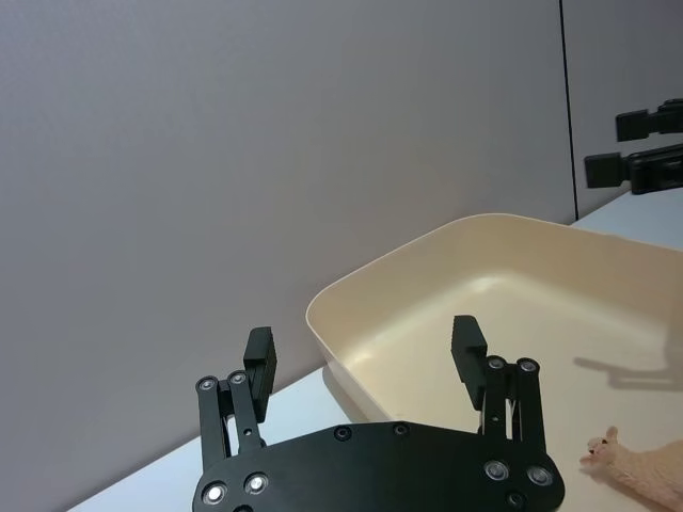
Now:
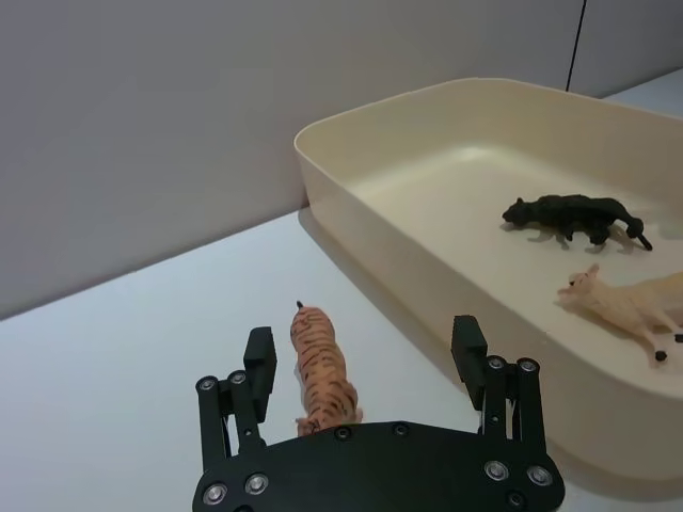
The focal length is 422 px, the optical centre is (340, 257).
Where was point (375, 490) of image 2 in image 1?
on the gripper
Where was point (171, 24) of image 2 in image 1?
[184, 242]
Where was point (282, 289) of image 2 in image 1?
hidden
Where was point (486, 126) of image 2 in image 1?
[495, 254]
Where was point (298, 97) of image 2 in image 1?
[304, 270]
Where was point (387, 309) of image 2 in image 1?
hidden
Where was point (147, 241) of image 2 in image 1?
[181, 419]
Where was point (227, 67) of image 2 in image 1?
[236, 262]
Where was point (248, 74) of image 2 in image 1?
[255, 263]
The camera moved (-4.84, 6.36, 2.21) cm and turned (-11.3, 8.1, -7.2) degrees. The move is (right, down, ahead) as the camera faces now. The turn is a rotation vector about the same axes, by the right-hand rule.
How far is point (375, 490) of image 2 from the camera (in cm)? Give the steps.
Match in image 1: it moves with the camera, so can't triangulate
Depth by eye ≈ 10.5 cm
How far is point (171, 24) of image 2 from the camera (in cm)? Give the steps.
Match in image 1: (184, 242)
Lens distortion: small
Corrected for the turn = (184, 242) rotated by (11.3, -8.1, 7.2) degrees = (114, 127)
Shift in y = 127 - 24 = 103 px
Pixels from centre = 127 - 257 = -130 px
Depth = (focal length * move down - pixels from centre * move ahead) / shift = (422 * 6.36 - (-130) * 2.21) / 103 = (2683.92 - (-287.3)) / 103 = 2971.22 / 103 = 28.8 cm
